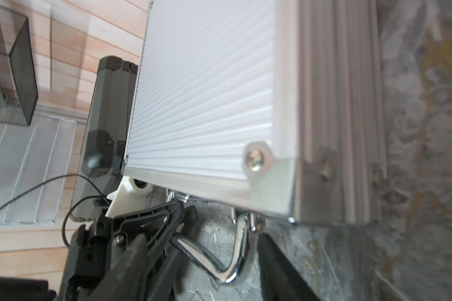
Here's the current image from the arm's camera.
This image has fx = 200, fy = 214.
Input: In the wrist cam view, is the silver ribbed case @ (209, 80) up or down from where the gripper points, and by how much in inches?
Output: 2.6 in up
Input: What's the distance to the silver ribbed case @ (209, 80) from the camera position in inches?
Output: 3.6 in
